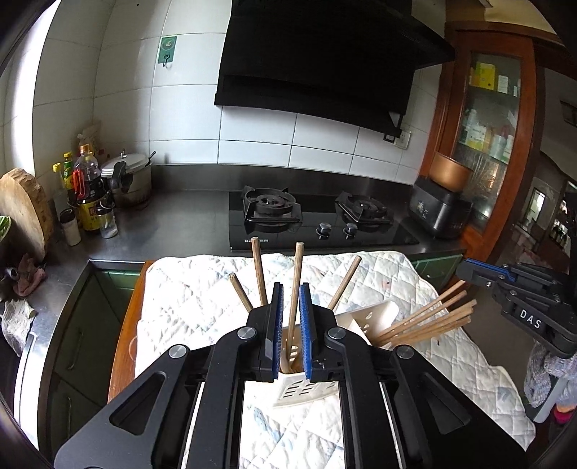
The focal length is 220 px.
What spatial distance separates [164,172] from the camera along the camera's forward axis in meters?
0.85

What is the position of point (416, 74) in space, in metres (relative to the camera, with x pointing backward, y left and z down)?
(-0.868, -0.709, -0.896)

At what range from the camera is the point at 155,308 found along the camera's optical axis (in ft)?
1.19

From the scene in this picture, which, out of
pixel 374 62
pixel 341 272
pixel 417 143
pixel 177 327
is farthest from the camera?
pixel 417 143

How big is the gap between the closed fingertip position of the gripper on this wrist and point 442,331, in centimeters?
19.7

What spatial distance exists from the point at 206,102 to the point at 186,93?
0.10 m

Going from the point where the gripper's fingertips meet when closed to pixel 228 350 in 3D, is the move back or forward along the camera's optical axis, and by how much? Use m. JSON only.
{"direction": "back", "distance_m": 0.063}

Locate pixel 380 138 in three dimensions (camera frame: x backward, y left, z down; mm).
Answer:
(-1049, -480, -507)

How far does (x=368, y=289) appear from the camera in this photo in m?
0.52

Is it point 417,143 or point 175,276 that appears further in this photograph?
point 417,143

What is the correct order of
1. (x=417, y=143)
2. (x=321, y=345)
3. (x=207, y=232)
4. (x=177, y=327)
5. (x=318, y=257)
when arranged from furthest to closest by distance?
1. (x=417, y=143)
2. (x=207, y=232)
3. (x=318, y=257)
4. (x=177, y=327)
5. (x=321, y=345)

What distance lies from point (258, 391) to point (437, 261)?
0.91m

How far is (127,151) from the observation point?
0.77 m

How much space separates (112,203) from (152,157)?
13.18 inches

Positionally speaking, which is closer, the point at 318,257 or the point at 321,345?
the point at 321,345

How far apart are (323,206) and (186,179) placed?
24.80 inches

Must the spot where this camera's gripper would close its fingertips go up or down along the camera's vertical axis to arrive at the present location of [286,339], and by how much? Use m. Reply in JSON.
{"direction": "down", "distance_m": 0.087}

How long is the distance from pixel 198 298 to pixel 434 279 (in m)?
1.03

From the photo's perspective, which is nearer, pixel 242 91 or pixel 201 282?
pixel 201 282

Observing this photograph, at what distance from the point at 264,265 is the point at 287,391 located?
1.135 ft

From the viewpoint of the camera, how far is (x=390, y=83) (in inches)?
31.66

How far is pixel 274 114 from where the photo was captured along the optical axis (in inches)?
34.59

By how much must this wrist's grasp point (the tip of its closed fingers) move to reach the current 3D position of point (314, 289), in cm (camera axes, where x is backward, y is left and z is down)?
(-36.8, -5.4, 9.4)

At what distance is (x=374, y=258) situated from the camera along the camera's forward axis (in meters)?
0.64

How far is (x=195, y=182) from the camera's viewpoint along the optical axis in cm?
91.9

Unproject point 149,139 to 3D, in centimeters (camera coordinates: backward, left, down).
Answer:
(-77.7, 62.6, -41.6)

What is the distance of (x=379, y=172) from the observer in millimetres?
1162
